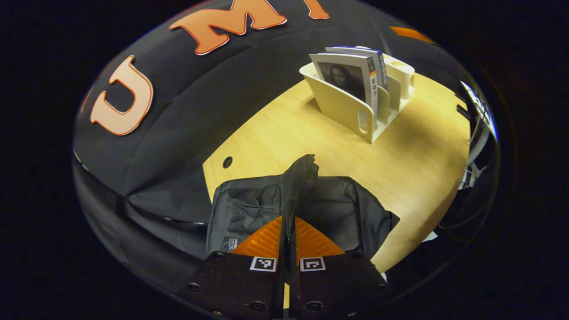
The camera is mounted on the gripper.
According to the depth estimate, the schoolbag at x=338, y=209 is 281 millimeters from the camera.
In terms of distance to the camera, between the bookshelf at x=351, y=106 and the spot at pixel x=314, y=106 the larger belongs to the spot at pixel x=314, y=106.
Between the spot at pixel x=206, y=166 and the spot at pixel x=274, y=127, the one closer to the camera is the spot at pixel x=274, y=127.
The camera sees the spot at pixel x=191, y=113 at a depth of 416 millimeters.
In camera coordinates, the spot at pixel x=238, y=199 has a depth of 371 millimeters.
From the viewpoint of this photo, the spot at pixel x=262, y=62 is 411 millimeters away.
